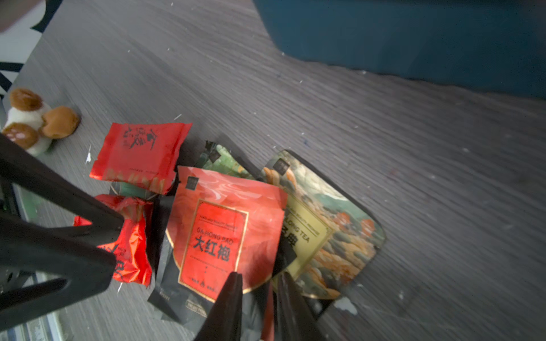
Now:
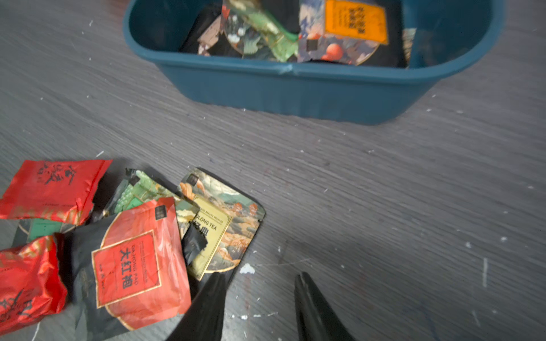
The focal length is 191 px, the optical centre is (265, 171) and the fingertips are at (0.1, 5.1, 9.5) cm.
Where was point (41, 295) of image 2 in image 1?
[131, 262]
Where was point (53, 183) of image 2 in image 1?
[137, 148]
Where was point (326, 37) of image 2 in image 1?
out of view
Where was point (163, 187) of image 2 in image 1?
[246, 171]
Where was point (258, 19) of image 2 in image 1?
out of view
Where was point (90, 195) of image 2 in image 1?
[171, 162]
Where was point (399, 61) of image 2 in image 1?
out of view
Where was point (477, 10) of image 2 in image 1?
out of view
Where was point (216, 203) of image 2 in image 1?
[312, 206]
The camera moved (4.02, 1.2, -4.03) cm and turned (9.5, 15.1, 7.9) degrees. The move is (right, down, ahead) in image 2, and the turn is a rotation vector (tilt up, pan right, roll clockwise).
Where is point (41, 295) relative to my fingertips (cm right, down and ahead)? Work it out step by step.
Same point in image 1: (131, 262)
Lens distortion: small
With the camera's turn undone = (131, 262) rotated by (-9.5, -15.1, -7.9) degrees = (33, 371)
Disparity in y = 371 - 295 = 76 px
Pixels from centre = 371 - 171 = 200 px
Depth = (focal length * move down - pixels from centre * move ahead) / disparity = (191 * 1.2 - 200 * (-4.03)) / 76 = (229.2 - (-806)) / 76 = 1035.2 / 76 = 13.6 cm
Right of the camera ~ -16.0 cm
Down from the camera ~ 8.2 cm
Offset = (right, down, depth) - fingertips = (-16.0, 8.2, 13.6) - (0.1, 5.1, 9.5) = (-16.1, 3.1, 4.1) cm
Between the fingers? no
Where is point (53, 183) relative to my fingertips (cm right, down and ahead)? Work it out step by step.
Same point in image 1: (137, 148)
Lens distortion: small, but non-square pixels can throw off triangulation
Depth by eye ~ 16.5 cm
Right of the camera = (x - centre x) * depth / focal length = (53 - 265) * 16.5 / 191 = -18.3 cm
Down from the camera = (y - centre y) * depth / focal length = (183 - 171) * 16.5 / 191 = 1.0 cm
Offset = (right, down, depth) - fingertips = (-18.3, 1.0, 16.5) - (0.1, 5.1, 9.5) = (-18.4, -4.1, 7.0) cm
Between the fingers? no
